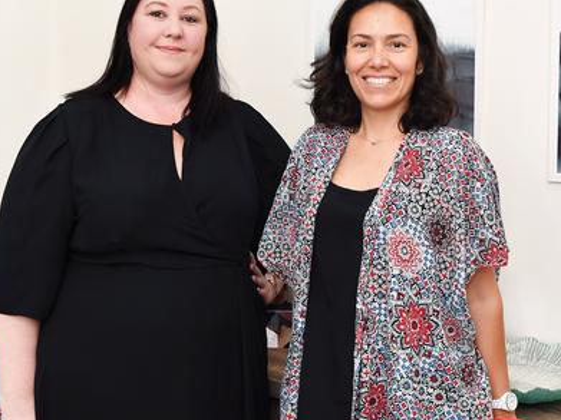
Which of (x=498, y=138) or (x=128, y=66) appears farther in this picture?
(x=498, y=138)

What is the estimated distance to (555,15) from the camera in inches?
81.1

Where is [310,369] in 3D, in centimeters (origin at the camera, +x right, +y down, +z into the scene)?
(6, 30, 153)

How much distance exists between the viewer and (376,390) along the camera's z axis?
1.46 m

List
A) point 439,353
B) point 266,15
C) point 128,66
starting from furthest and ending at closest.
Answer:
point 266,15, point 128,66, point 439,353

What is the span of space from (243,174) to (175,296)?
297 millimetres

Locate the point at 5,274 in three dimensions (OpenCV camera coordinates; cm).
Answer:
(-54, 13, 166)

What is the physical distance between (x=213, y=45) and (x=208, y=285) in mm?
533

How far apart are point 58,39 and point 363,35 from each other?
173 cm

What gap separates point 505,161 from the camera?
86.2 inches

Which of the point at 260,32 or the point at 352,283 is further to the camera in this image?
the point at 260,32

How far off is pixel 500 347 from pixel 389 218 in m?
0.34

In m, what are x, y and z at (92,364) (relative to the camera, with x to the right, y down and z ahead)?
(-0.37, 0.31, 1.66)

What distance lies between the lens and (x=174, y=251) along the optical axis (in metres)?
1.67

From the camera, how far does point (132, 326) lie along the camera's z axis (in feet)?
5.42

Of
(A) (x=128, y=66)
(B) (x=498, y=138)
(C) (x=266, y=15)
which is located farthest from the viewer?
(C) (x=266, y=15)

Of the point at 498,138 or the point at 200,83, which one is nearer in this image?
the point at 200,83

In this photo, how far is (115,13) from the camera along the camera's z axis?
9.56ft

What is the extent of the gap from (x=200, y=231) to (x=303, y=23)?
3.67 ft

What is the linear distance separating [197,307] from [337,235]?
36 cm

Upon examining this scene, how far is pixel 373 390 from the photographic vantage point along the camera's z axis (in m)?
1.46

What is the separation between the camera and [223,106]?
5.97ft

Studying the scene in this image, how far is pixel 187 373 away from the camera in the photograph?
65.8 inches
